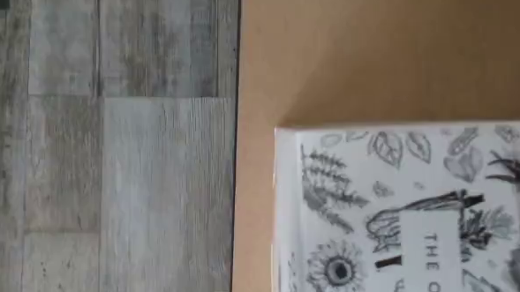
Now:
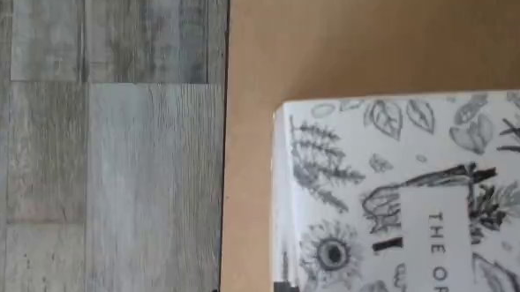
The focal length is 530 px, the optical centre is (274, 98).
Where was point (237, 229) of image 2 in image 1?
[247, 239]
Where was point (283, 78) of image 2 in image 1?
[292, 93]
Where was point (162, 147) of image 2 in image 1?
[174, 159]
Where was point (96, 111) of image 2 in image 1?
[111, 124]
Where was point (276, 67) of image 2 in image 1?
[285, 83]
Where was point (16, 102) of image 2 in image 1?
[33, 116]
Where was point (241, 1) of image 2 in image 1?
[251, 20]
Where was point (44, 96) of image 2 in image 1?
[61, 110]
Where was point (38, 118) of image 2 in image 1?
[55, 131]
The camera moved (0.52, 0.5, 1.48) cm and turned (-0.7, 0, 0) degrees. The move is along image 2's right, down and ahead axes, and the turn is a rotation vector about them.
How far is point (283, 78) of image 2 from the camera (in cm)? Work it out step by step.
In image 1: (292, 93)
Lens distortion: small
Corrected for the turn = (292, 93) rotated by (0.7, 0, 0) degrees = (292, 87)
Disparity in x = 292 − 283 = 9 px, too small to triangulate
Depth by eye ≈ 30.8 cm
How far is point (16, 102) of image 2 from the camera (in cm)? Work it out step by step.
In image 1: (33, 116)
Lens distortion: small
Corrected for the turn = (33, 116) rotated by (0.7, 0, 0) degrees = (33, 110)
Disparity in x = 33 − 16 = 17 px
Pixels from centre = 33 − 274 = -241 px
Depth = (focal length × move right − pixels from centre × move ahead) ÷ disparity = (530 × 0.52 − (-241) × 1.48) ÷ 17 = (275.6 − (-356.68)) ÷ 17 = 632.28 ÷ 17 = 37.2 cm
